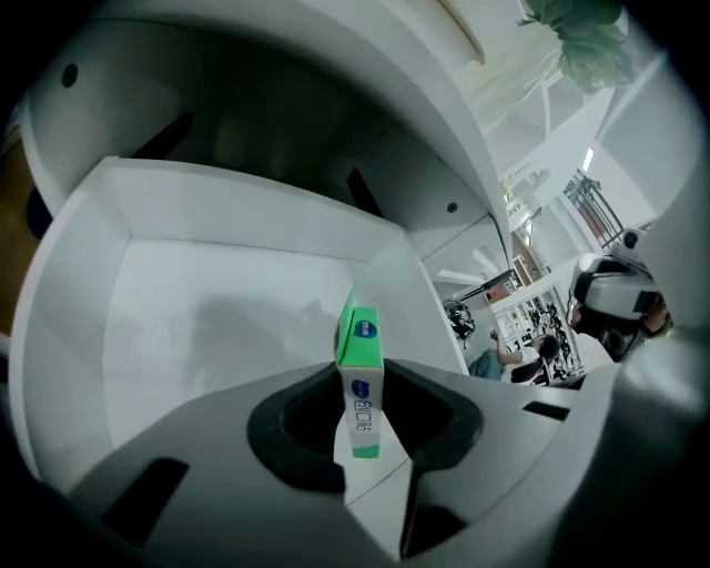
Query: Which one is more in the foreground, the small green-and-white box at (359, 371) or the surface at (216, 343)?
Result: small green-and-white box at (359, 371)
